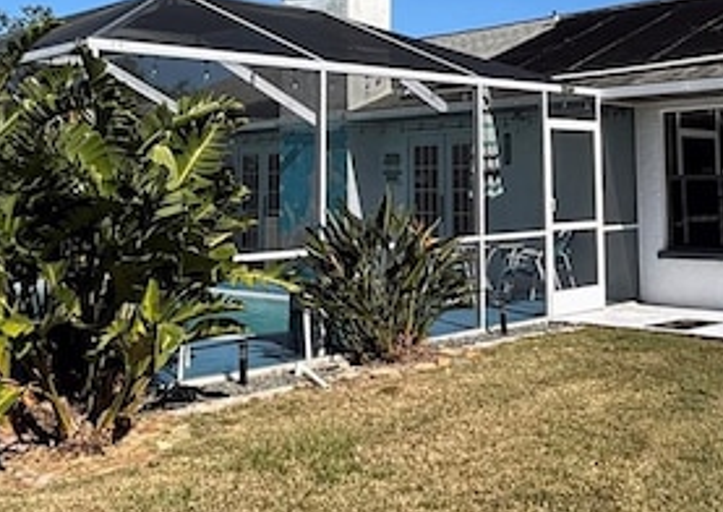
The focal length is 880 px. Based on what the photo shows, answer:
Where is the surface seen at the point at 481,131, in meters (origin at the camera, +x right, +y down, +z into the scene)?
(1.43, -1.48, 10.24)

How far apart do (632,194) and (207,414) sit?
7640 mm

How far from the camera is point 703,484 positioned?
17.2 feet

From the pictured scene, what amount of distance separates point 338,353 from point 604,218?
4.88 meters

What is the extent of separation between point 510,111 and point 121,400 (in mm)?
8833

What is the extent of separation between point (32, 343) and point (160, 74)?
152 inches

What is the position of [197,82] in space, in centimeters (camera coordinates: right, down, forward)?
(-163, -176, 888)

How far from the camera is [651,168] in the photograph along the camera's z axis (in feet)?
40.6

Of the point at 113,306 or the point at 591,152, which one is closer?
the point at 113,306

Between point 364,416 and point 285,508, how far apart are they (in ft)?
6.42

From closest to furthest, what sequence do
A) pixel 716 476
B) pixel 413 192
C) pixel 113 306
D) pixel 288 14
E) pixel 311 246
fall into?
pixel 716 476 < pixel 113 306 < pixel 311 246 < pixel 288 14 < pixel 413 192

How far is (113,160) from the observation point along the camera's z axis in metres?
5.83

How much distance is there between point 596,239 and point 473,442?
20.9 ft

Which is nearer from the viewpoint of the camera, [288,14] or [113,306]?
[113,306]

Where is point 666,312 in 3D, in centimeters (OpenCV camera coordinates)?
(419, 76, 1179)

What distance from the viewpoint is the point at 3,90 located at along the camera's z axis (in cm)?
729

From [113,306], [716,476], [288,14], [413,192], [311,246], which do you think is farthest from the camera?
[413,192]

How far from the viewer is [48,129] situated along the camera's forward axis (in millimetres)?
6552

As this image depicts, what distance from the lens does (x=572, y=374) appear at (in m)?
8.32

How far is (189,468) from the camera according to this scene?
6012 millimetres

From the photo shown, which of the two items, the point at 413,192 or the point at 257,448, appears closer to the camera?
the point at 257,448

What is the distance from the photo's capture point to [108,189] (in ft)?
19.1

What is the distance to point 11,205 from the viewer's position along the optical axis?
19.4 ft
